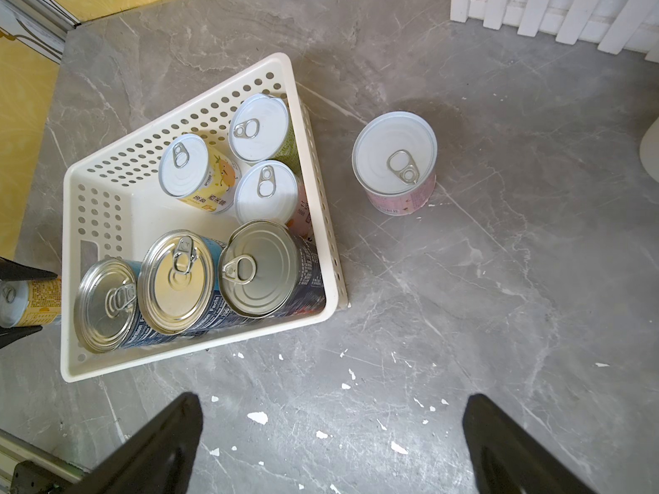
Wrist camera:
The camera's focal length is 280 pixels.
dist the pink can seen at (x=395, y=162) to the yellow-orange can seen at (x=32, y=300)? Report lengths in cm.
It's about 52.9 cm.
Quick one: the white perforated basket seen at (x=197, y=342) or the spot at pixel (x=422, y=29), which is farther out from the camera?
The farther one is the spot at pixel (x=422, y=29).
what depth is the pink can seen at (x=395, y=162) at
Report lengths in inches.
Its depth is about 10.1 in.
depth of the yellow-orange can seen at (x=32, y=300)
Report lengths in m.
0.398 m.
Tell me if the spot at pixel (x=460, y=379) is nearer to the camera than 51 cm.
yep
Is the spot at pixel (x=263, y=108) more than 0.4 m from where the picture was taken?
nope
